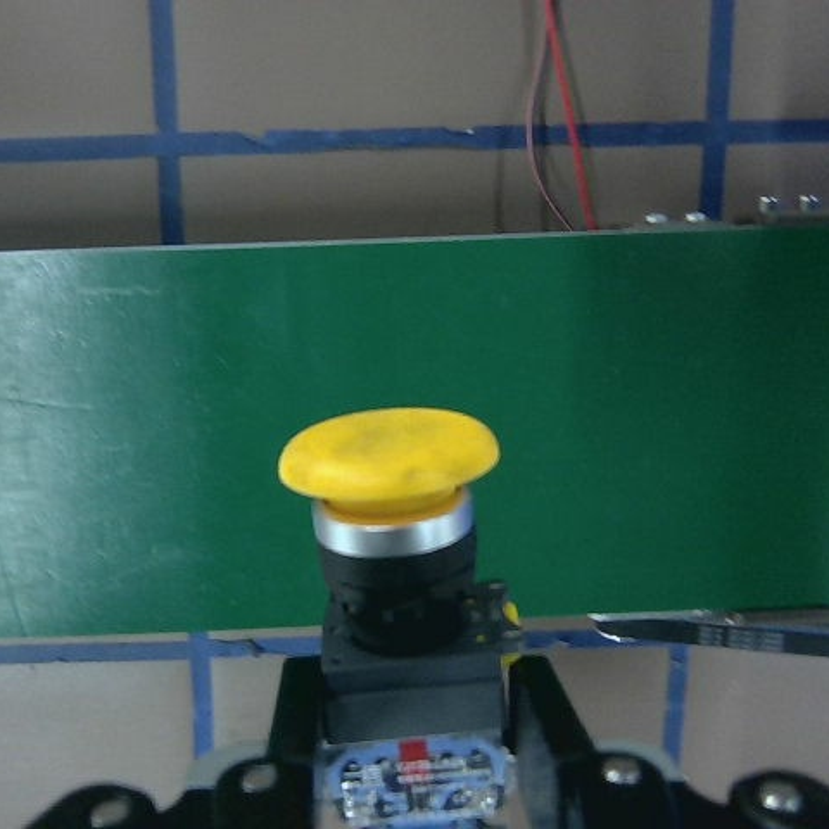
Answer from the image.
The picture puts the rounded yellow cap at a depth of 6 inches.
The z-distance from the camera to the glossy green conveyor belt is 12 inches.
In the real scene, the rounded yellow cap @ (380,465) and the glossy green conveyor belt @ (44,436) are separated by 8 inches, point to point.
